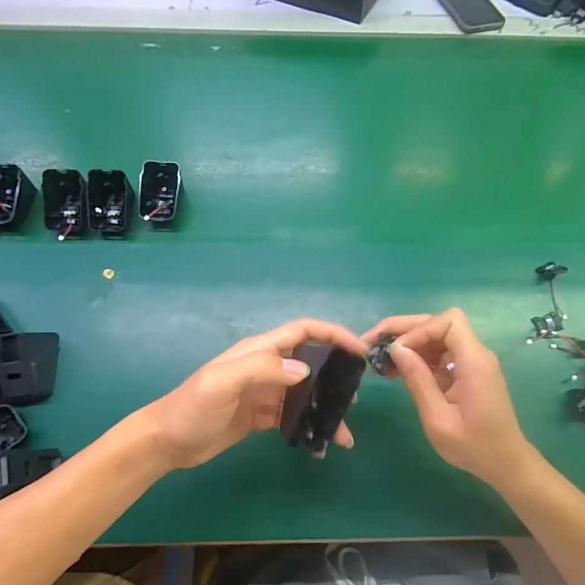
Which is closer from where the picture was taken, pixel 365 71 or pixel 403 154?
pixel 365 71

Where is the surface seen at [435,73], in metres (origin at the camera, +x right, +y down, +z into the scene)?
(0.291, -0.443, 0.729)

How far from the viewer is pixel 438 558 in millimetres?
396

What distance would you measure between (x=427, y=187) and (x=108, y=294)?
0.736 m

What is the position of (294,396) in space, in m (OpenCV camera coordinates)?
(0.002, 0.068, 0.231)

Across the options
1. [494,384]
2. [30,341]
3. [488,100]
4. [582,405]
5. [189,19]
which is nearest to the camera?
[494,384]

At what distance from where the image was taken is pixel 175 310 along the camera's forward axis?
394mm

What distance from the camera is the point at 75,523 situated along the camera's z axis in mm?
199

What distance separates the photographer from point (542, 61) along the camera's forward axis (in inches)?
25.89

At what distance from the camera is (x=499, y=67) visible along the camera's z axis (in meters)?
0.692

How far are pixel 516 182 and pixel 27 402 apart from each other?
3.168ft

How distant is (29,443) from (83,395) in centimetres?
5.6

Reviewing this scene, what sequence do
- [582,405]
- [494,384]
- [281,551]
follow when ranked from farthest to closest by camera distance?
[281,551] > [582,405] > [494,384]

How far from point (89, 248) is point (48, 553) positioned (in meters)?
0.317

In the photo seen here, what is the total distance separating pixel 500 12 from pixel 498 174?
0.315 meters

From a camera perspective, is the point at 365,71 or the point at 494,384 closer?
the point at 494,384

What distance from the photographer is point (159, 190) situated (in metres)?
0.442

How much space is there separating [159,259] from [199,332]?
10.4 centimetres

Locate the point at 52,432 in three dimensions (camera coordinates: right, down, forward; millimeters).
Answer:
(-222, 130, 339)

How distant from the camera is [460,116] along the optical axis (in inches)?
30.08

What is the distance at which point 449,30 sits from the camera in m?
0.592

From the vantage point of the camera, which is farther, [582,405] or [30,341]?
[30,341]

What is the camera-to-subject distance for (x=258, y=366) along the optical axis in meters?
0.201
